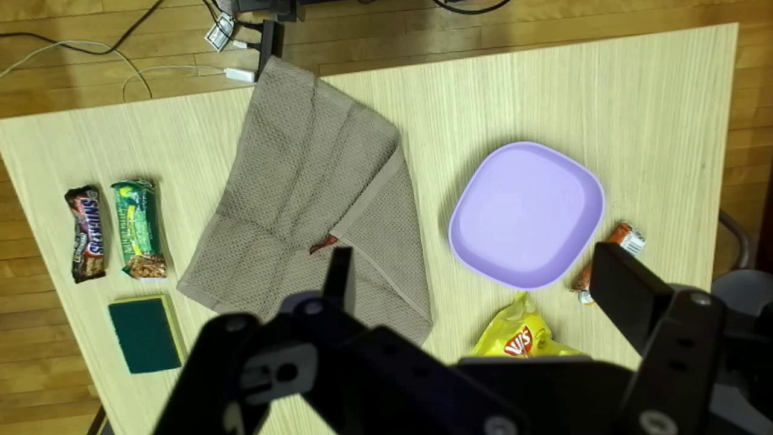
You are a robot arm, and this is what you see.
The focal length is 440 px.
> Judging by the image, how wide do you think the purple plate seen at [525, 214] is, in centimeters? Number only.
18.0
> How broad is the green-yellow sponge seen at [144, 336], in centimeters? Number only.
7.4
> Say the depth of the taupe towel seen at [302, 175]. Give it in centimeters. Number only.
55.9
> Tell me the distance from the viewpoint to the green granola bar seen at [137, 224]. Give it in centimeters. Number only.
54.5
